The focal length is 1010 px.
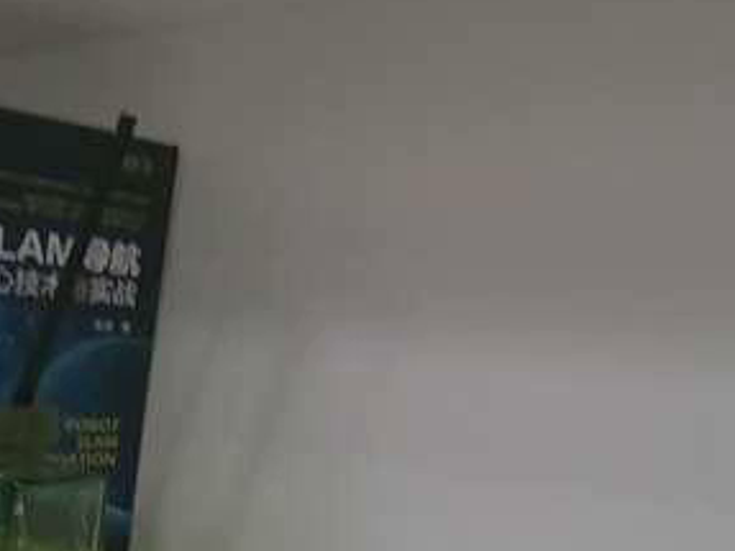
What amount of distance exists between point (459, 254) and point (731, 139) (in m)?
0.123

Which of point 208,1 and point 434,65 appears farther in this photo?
point 208,1

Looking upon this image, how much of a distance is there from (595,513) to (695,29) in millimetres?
195

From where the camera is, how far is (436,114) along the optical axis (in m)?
0.465

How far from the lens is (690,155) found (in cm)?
39.7

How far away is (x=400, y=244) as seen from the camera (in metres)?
0.470

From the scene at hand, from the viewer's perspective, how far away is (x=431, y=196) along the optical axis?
463 mm

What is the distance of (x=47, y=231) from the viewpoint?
1.666 ft

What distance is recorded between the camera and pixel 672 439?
388 mm

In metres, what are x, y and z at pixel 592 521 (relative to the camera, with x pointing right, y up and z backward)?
(0.092, -0.101, -0.403)

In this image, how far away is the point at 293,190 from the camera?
510mm

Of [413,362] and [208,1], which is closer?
[413,362]

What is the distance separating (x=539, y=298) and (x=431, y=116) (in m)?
0.101

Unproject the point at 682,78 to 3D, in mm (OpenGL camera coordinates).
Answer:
(123, 76, -402)

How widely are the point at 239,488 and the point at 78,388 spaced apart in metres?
0.101

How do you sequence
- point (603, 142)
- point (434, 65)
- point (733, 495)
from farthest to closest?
point (434, 65)
point (603, 142)
point (733, 495)

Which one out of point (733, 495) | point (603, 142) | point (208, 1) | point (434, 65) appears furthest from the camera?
point (208, 1)

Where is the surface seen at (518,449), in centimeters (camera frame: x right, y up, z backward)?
(6.5, -7.5, -42.5)

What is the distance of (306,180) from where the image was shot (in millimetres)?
506

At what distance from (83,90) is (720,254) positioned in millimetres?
393

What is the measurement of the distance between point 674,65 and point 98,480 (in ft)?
0.981

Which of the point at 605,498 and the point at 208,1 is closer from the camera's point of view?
the point at 605,498

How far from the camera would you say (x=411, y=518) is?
1.483ft
